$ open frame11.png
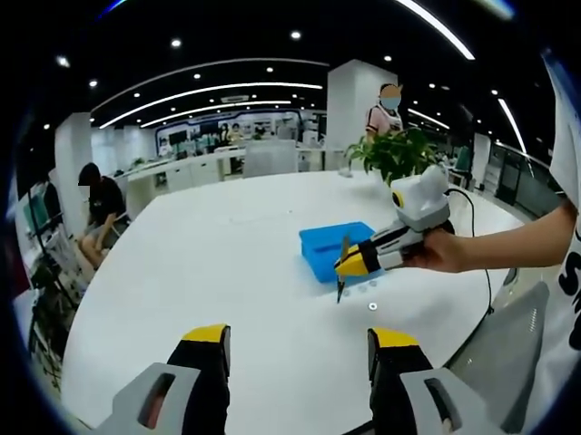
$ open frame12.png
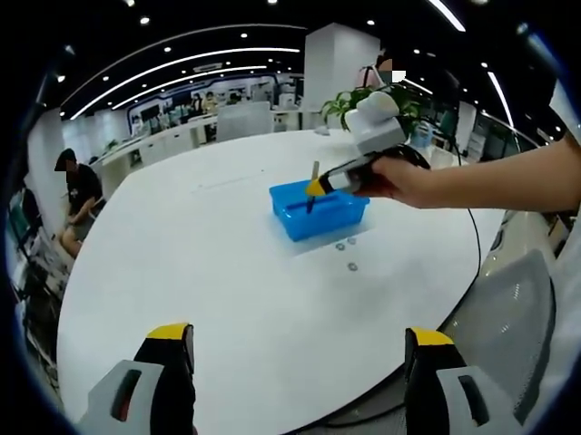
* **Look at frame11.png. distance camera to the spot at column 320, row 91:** 433.8 centimetres
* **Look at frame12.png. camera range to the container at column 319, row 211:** 31.1 centimetres
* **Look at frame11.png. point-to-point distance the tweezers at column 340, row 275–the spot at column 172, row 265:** 39.2 centimetres
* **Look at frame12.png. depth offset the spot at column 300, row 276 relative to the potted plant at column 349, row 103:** -31.5 centimetres
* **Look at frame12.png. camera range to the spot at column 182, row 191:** 49.1 centimetres
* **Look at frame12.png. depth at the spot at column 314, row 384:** 16.6 centimetres
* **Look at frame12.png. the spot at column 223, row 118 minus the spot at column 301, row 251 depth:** 92.7 centimetres
